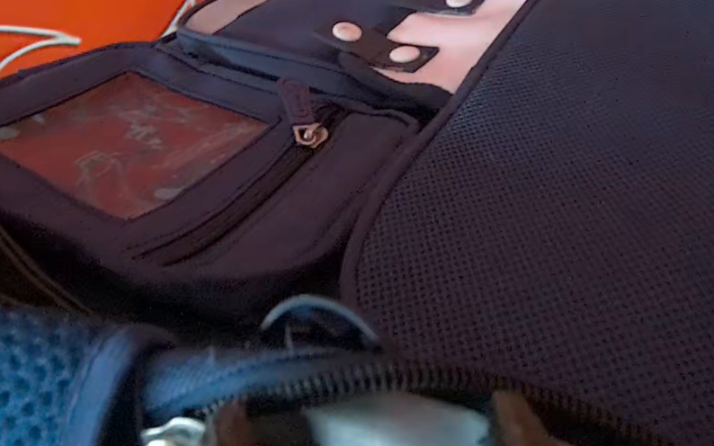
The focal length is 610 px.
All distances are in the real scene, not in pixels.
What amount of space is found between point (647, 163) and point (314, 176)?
10.9cm

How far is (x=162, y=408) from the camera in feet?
0.347

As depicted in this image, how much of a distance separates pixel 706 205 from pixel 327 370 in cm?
12.0

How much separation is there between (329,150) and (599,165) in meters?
0.096

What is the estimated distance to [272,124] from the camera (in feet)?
0.787

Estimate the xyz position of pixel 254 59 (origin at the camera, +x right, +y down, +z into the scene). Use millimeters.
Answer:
(-47, -70, 265)

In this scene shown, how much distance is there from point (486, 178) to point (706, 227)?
5.9 cm

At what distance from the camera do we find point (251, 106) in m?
0.248

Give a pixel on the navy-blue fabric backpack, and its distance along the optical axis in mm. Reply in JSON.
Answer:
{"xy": [605, 196], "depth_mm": 172}

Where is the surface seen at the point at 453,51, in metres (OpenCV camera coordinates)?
(0.043, -0.073, 0.263)

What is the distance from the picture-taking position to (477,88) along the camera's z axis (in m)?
0.210

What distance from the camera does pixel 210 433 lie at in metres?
0.091

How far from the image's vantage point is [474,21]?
0.911ft

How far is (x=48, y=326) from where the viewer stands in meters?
0.113

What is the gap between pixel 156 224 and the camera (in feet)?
0.640
